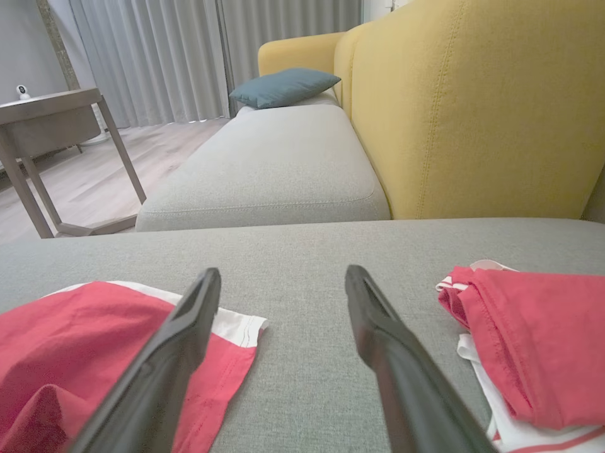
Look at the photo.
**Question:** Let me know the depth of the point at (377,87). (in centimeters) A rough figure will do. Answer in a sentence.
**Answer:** The point at (377,87) sits 86 cm from the camera.

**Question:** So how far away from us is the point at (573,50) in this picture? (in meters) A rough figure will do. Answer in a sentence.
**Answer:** The range from the camera to the point at (573,50) is 0.44 m.

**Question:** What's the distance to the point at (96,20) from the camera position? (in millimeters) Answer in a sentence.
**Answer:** The z-distance from the camera to the point at (96,20) is 3284 mm.

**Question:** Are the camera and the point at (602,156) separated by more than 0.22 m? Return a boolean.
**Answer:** true

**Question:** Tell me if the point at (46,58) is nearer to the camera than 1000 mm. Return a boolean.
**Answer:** false

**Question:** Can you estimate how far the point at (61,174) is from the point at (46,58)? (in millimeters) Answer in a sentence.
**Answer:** The segment joining the point at (46,58) and the point at (61,174) has a length of 1465 mm.

